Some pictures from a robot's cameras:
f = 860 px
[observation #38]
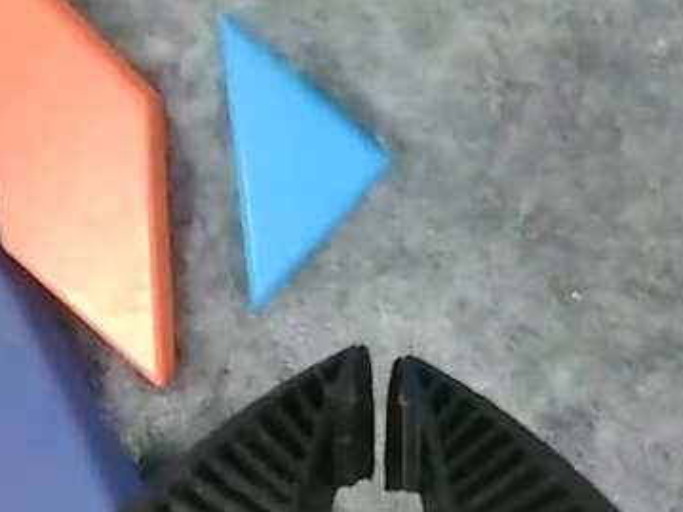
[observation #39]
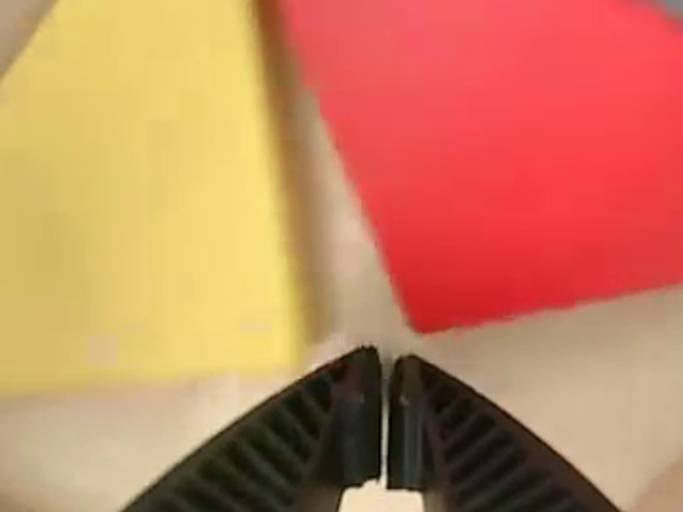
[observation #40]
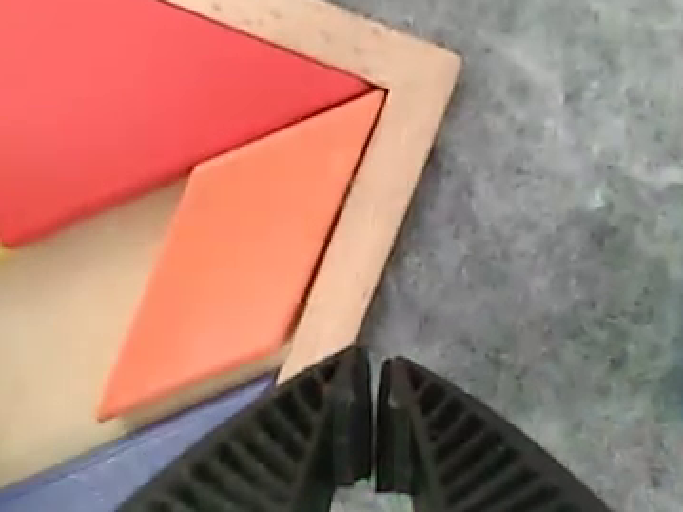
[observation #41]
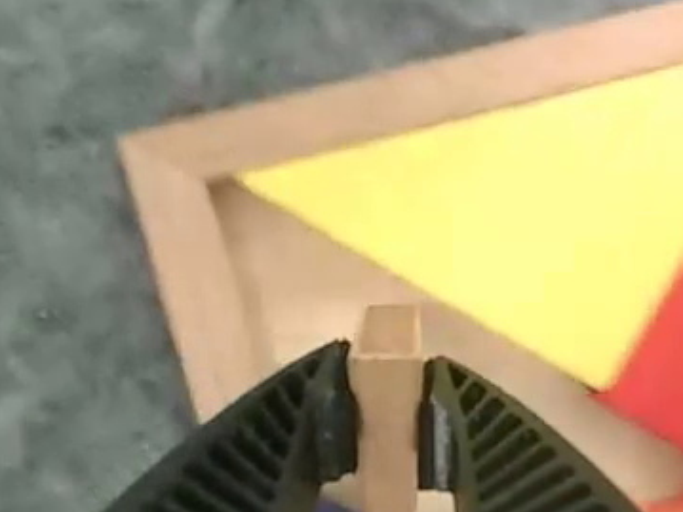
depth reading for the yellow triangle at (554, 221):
0.134 meters.
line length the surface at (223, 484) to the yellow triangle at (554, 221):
0.066 meters.
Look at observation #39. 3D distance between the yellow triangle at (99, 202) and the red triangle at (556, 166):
0.055 meters.
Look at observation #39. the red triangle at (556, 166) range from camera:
0.096 meters.
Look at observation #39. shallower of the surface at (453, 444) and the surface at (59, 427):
The surface at (453, 444).
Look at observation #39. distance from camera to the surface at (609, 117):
0.091 meters.
